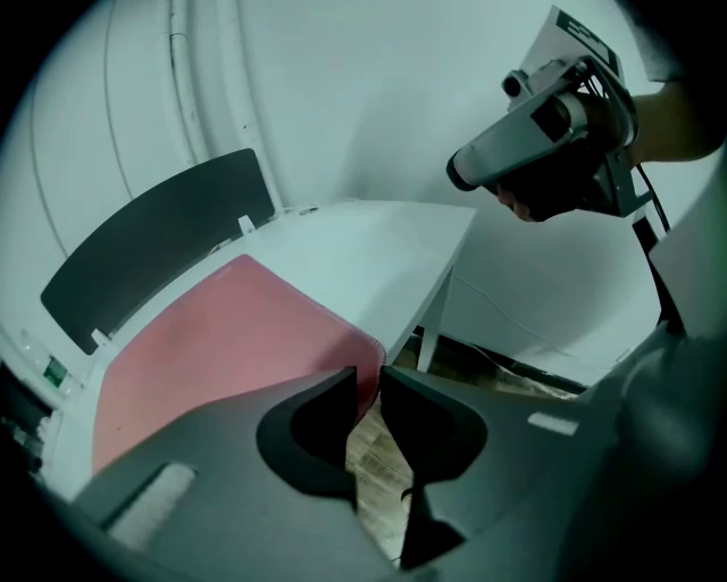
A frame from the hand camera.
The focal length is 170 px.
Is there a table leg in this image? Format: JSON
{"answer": true}
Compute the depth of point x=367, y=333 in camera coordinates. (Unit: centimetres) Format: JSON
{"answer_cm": 14.3}
